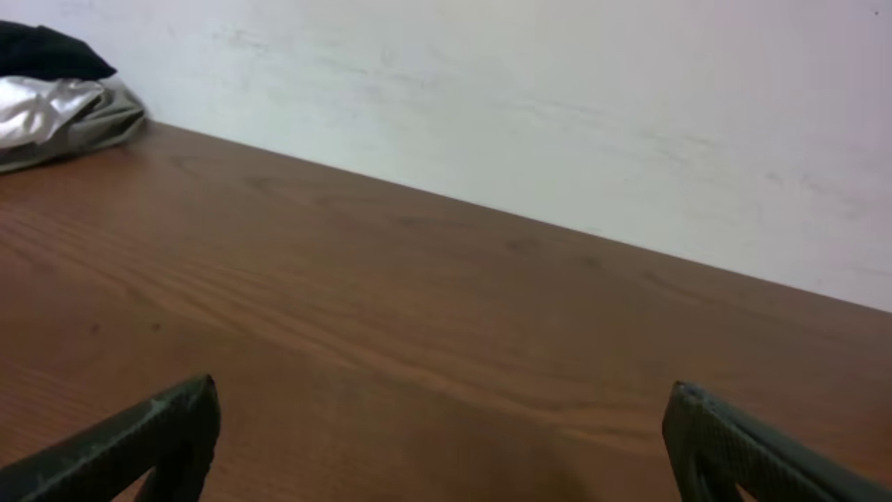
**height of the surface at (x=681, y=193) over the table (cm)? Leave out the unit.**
8.3

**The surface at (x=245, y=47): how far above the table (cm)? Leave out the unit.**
13.3

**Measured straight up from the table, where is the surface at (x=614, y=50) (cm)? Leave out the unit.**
21.9

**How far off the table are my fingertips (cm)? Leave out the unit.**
17.0

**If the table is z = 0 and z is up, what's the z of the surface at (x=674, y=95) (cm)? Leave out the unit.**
18.7

